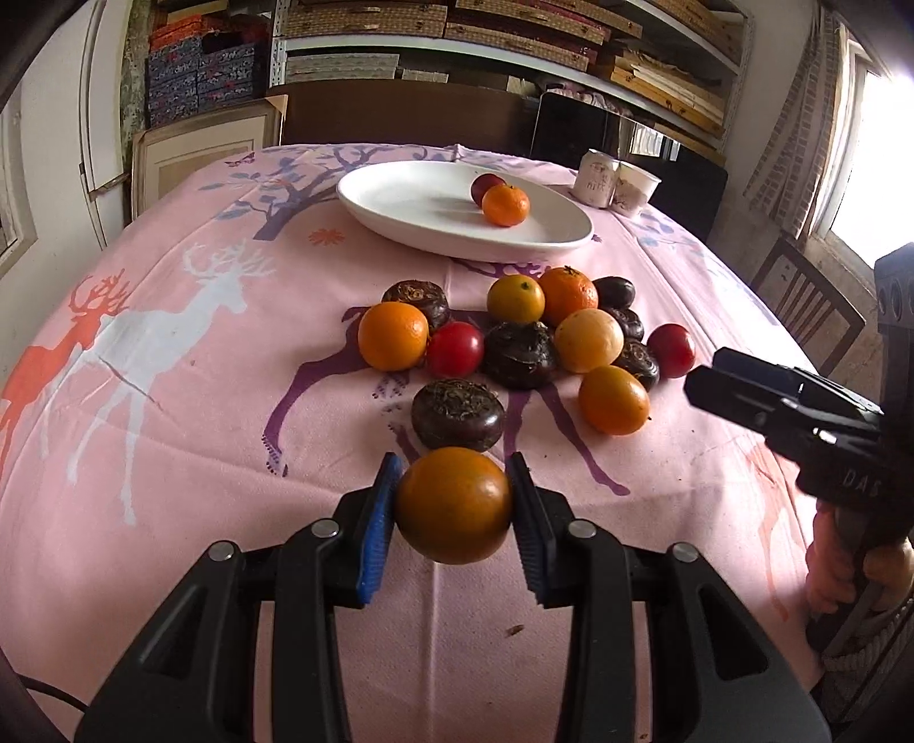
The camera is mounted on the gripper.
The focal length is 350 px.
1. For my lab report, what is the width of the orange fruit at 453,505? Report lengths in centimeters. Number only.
3.5
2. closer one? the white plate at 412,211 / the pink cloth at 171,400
pink cloth
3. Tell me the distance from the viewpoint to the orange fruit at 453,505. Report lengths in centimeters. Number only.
9.3
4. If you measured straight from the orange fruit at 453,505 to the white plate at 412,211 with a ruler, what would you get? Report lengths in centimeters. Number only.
31.2
